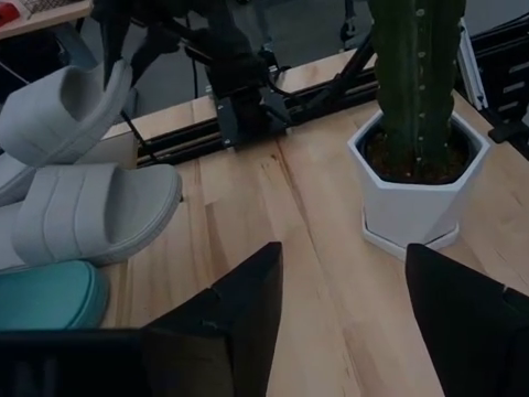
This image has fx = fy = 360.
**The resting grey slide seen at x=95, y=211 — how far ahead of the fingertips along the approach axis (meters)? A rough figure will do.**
0.20

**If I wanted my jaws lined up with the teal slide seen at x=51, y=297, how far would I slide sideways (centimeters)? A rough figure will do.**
23 left

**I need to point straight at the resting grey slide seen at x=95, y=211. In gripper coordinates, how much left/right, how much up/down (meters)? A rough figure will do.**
0.20 left, then 0.06 down

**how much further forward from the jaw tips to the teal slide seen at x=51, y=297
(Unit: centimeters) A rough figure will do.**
15

